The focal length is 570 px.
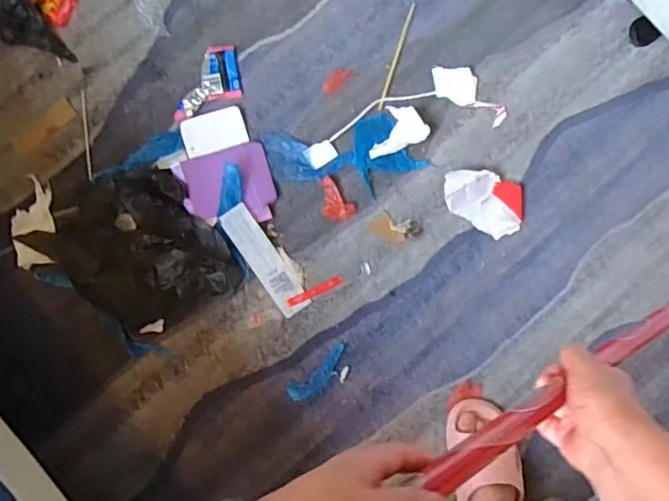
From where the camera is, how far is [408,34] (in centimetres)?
94.0

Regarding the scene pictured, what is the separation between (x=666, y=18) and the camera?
842mm

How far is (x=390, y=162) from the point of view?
3.010 ft

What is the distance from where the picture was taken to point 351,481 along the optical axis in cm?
30.6

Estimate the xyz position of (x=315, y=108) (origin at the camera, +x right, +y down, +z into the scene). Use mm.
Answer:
(-31, -231, 922)

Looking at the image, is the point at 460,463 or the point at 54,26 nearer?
the point at 460,463

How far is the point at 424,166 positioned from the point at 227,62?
0.364 m

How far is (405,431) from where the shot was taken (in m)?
0.890

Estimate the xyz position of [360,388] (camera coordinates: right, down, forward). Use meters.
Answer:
(0.040, 0.217, 0.893)

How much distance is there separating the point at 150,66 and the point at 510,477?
2.838 feet

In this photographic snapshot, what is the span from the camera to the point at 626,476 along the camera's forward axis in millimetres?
360

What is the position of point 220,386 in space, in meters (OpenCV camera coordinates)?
(-0.179, 0.213, 0.893)

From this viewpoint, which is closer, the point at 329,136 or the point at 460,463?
the point at 460,463

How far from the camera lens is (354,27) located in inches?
36.83

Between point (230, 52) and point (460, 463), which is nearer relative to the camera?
point (460, 463)

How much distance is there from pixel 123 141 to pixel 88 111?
7.4cm

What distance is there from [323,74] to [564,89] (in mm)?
396

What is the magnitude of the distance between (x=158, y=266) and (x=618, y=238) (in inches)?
28.81

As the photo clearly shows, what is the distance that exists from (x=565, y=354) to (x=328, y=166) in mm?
544

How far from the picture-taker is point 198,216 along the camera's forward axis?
2.929 ft

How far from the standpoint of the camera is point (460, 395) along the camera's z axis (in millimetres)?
896
